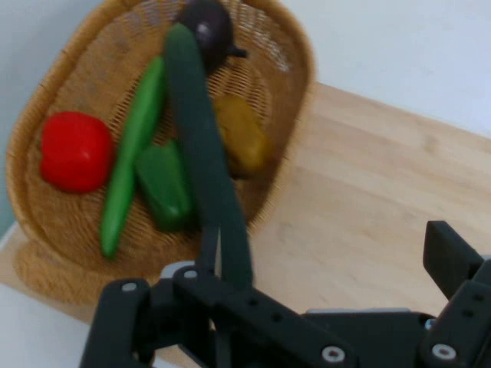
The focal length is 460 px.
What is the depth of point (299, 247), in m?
0.479
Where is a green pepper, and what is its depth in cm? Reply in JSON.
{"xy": [166, 185], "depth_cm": 43.1}
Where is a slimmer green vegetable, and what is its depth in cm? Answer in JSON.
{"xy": [134, 153], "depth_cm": 48.5}
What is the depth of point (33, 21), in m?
0.592
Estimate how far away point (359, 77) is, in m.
0.574
